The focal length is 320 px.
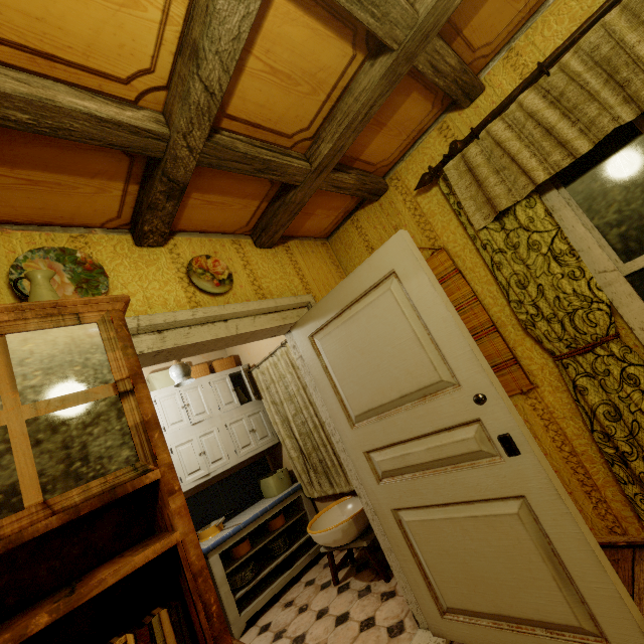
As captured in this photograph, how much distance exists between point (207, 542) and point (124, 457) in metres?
2.88

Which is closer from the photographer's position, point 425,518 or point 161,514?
point 161,514

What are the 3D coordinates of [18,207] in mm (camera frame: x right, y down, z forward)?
(-1421, -535, 1508)

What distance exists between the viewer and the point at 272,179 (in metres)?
1.92

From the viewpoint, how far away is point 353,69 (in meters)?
1.64

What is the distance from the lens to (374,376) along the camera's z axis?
6.29 ft

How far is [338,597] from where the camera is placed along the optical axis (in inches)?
110

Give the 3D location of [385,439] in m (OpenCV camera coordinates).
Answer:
(0.38, 0.70, 1.93)

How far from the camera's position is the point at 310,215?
267 centimetres

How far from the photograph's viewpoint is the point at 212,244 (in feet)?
7.43

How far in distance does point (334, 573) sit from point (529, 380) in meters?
2.48

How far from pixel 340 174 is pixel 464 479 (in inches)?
77.6

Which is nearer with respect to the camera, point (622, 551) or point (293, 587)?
point (622, 551)

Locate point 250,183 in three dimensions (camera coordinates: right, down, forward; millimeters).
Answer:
(-454, -873, 2031)

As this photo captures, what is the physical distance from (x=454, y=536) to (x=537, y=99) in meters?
2.39

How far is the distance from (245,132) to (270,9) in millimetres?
528

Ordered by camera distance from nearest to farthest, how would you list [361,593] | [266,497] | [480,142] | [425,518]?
[425,518] → [480,142] → [361,593] → [266,497]

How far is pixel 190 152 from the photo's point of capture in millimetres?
1504

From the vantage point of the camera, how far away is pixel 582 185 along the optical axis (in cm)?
186

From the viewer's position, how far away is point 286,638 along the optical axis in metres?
2.60

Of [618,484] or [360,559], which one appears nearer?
[618,484]

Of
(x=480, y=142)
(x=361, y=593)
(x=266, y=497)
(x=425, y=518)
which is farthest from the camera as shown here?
(x=266, y=497)

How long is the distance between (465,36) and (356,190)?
102 centimetres
